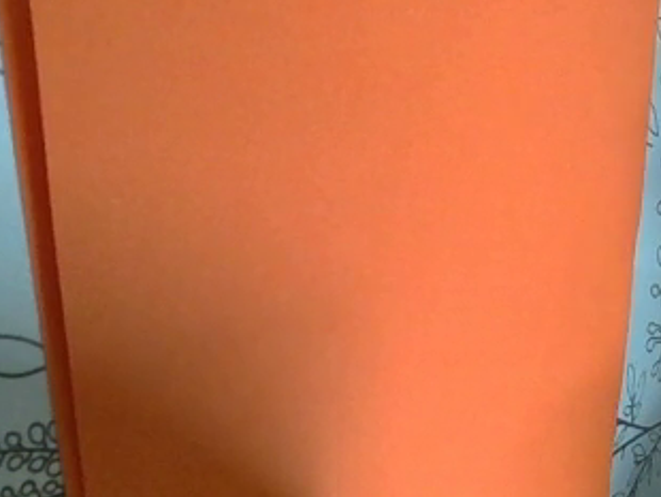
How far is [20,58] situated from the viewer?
6.2 centimetres

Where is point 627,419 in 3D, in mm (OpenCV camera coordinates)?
(56, 33, 157)

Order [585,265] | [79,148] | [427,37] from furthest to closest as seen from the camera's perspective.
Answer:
[585,265] → [427,37] → [79,148]

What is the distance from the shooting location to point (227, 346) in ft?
0.258

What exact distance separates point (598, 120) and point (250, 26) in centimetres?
7.2

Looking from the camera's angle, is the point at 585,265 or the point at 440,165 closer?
the point at 440,165

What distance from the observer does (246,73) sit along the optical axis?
0.076 meters

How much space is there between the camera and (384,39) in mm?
90

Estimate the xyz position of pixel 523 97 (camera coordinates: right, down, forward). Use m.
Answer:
(0.025, -0.020, 0.112)

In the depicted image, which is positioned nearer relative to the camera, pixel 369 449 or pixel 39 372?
pixel 39 372

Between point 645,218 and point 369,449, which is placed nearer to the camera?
point 369,449

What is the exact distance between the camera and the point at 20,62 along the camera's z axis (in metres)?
0.062

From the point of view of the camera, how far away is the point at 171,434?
0.075m

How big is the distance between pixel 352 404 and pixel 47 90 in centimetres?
4.8

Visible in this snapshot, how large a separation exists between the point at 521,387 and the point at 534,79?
4.3 cm

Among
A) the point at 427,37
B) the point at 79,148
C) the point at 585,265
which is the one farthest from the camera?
the point at 585,265

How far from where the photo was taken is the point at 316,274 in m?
0.086

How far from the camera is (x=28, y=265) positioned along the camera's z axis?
6.4 cm

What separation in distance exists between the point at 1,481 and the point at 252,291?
0.028m

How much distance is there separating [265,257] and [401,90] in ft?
0.085

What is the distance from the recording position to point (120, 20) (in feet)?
0.219

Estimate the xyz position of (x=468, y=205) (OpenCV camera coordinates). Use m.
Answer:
(0.017, -0.005, 0.105)
